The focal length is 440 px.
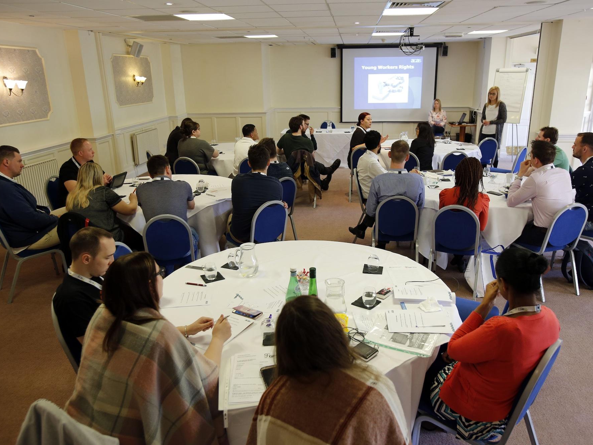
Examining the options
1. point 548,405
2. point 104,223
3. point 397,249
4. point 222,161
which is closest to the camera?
point 548,405

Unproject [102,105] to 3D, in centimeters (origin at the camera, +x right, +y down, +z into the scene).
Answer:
(-343, -206, 792)

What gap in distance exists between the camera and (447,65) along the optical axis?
11.5 metres

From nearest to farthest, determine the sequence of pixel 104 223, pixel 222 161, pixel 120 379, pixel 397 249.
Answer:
pixel 120 379 → pixel 104 223 → pixel 397 249 → pixel 222 161

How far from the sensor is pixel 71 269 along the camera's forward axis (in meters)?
2.20

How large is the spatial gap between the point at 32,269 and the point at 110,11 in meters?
3.08

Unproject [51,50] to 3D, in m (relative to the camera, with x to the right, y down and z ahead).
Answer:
(-3.76, -2.65, 6.92)

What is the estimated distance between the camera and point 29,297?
14.1 feet

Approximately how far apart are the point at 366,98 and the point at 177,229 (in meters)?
9.39

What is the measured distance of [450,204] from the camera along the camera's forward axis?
378 centimetres

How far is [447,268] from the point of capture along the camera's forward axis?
4.63 metres

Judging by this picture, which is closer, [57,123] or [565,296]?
[565,296]

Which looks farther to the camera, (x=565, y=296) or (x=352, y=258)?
(x=565, y=296)

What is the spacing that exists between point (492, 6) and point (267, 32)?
4150mm

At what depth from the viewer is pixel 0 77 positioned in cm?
582

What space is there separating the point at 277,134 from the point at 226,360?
1098cm

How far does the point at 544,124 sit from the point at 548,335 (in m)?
7.10

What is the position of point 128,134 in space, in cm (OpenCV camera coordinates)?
(-330, -173, 882)

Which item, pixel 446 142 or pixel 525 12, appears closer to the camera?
pixel 525 12

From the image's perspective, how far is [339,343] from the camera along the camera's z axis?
4.13 feet

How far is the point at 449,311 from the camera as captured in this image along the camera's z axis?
2.28 m

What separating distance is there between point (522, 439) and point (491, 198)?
251 cm

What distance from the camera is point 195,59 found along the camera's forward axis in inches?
436
